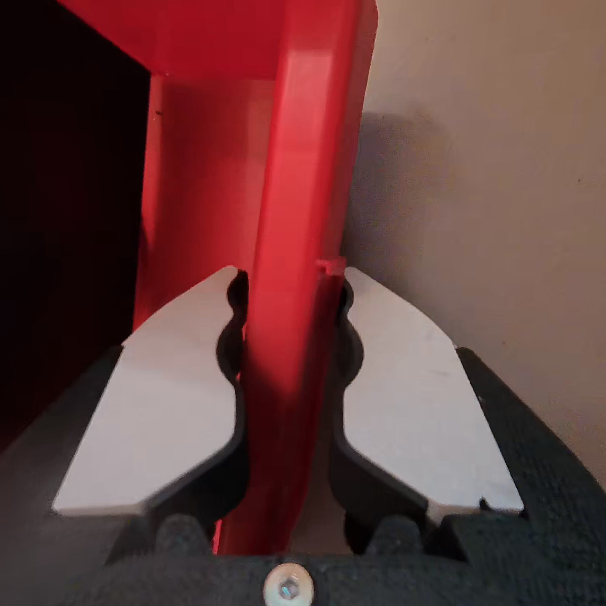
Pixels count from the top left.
Looking at this photo, what's the depth of point <119, 43>? 5 inches
Looking at this photo, what's the depth of point <402, 179>? 5 inches
Looking at this photo, what's the depth of point <457, 226>? 5 inches
Looking at this photo, what's the depth of point <161, 186>? 6 inches
Looking at this photo, what's the depth of point <340, 62>? 4 inches
Looking at this photo, what's the depth of point <15, 94>? 4 inches
